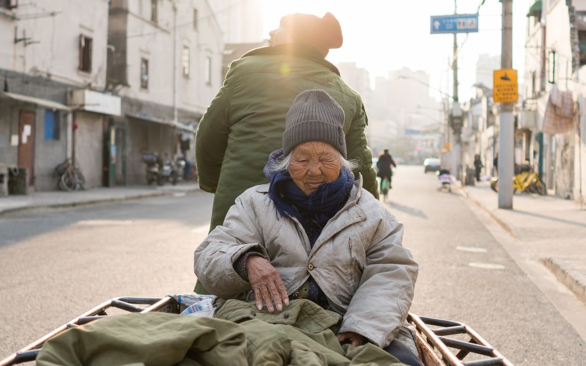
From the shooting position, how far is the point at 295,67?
2.95 m

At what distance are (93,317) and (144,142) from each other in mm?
27451

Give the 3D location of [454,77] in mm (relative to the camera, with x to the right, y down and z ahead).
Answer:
(8925, -5806, 33518)

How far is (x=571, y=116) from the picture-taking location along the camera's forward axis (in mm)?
19612

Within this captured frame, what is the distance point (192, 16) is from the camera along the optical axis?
33395 mm

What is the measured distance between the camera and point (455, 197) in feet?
74.0

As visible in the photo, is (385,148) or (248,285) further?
(385,148)

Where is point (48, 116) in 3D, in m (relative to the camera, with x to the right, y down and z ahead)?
(-8.53, -2.33, 21.12)

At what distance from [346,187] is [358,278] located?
0.36m

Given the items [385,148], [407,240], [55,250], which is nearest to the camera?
[55,250]

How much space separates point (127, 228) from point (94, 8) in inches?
612

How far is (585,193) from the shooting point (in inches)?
716

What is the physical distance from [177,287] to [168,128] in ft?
85.1

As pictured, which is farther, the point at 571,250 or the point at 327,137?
the point at 571,250

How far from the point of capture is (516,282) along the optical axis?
6.72 m

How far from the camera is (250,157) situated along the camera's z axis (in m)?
2.87

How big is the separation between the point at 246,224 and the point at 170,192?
68.7 feet

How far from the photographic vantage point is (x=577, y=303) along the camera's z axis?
5806mm

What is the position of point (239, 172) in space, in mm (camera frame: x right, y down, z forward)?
(-257, -49, 2884)

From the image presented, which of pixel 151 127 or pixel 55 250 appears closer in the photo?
pixel 55 250

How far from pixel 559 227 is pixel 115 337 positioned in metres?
11.2

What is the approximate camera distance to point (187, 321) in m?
1.67

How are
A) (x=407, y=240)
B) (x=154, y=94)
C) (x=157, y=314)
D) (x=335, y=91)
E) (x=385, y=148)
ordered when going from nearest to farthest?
(x=157, y=314) < (x=335, y=91) < (x=407, y=240) < (x=385, y=148) < (x=154, y=94)
